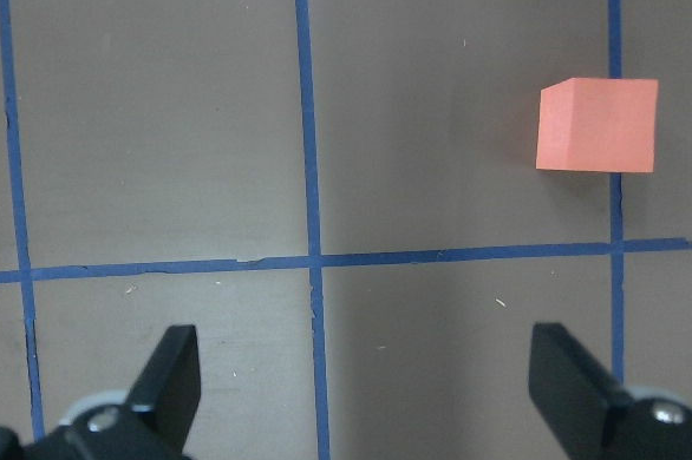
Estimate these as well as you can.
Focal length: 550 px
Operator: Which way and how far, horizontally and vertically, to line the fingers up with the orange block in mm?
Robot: right 168 millimeters, up 50 millimeters
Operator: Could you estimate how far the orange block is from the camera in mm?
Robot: 374 millimeters
